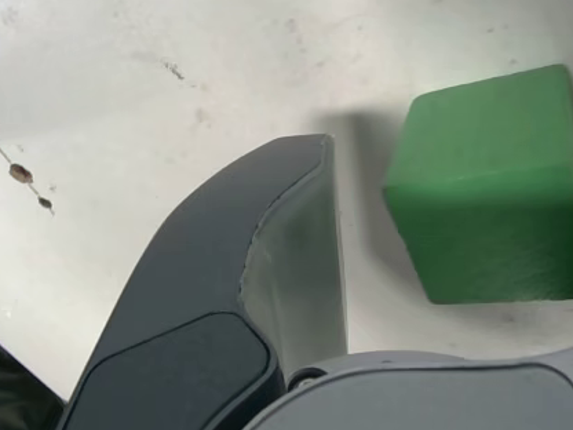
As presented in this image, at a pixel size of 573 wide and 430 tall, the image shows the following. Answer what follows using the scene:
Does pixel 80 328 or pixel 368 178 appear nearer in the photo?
pixel 368 178

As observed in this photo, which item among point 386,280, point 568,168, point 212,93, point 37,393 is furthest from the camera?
point 37,393

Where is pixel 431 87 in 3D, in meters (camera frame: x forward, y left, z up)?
(0.138, -0.038, 0.034)

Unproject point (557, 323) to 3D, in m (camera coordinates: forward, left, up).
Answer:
(0.180, -0.094, -0.037)

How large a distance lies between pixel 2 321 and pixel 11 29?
231 millimetres

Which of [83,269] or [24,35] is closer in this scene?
[24,35]

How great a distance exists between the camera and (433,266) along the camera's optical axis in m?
0.123

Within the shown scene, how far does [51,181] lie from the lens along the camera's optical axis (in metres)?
0.229

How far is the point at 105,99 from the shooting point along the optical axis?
0.185 metres

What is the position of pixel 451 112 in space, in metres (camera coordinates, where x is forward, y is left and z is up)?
(0.125, -0.039, 0.025)

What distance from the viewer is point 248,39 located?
149 mm

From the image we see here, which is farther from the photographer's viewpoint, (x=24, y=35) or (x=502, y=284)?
(x=24, y=35)

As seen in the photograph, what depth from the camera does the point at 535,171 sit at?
9.8cm

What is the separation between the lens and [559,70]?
0.392 ft

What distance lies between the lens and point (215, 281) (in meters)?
0.082

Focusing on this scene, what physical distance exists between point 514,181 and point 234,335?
0.204 ft

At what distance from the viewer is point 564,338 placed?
0.605 feet

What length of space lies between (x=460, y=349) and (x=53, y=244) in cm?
19.1

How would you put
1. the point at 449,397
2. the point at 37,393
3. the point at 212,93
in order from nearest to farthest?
the point at 449,397 → the point at 212,93 → the point at 37,393

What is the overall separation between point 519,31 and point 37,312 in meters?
0.298

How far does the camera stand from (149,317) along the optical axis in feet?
0.259

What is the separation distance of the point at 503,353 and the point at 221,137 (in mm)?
133

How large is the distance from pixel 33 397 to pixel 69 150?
0.595 m
